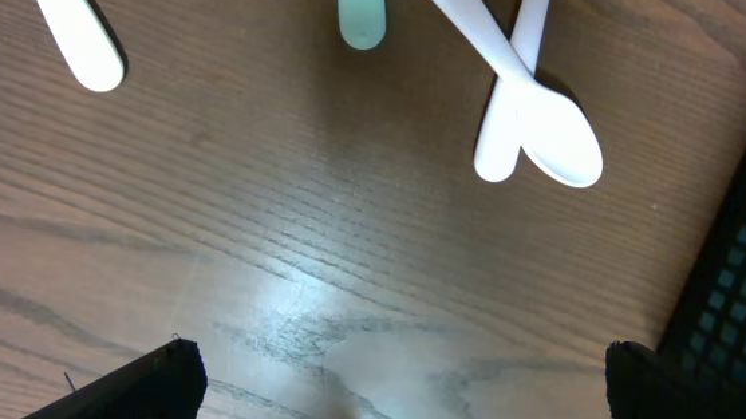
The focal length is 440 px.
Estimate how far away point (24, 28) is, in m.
0.200
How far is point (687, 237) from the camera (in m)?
0.243
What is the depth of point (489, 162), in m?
0.224
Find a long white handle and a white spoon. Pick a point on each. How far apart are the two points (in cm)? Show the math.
Long white handle: pixel (85, 44), depth ≈ 20.1 cm
White spoon: pixel (559, 138), depth ≈ 21.6 cm
Offset in the image plane ≈ 23.0 cm
Depth offset = 21.6 − 20.1 = 1.5 cm
Straight-line distance = √(offset in the image plane² + depth offset²) = √(23.0² + 1.5²) = 23.0 cm
